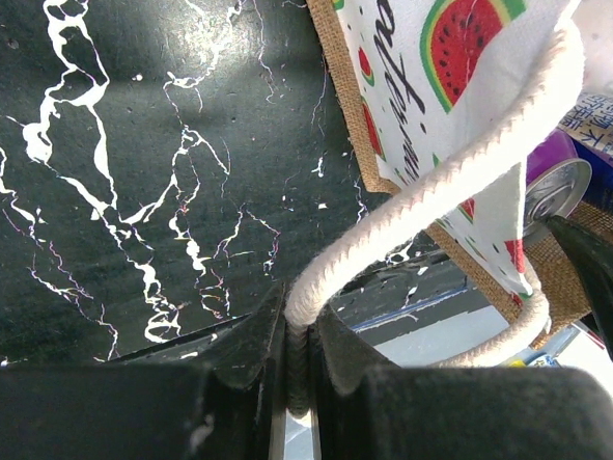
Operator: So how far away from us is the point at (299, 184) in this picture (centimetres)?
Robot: Approximately 27.6cm.
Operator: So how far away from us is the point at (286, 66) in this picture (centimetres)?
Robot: Approximately 22.0cm.
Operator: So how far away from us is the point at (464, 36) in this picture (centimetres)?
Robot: Approximately 10.8cm.
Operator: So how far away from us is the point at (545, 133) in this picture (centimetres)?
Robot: Approximately 8.1cm.
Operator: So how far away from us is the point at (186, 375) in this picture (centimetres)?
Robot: Approximately 3.4cm.
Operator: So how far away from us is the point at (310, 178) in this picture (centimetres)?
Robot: Approximately 27.6cm.
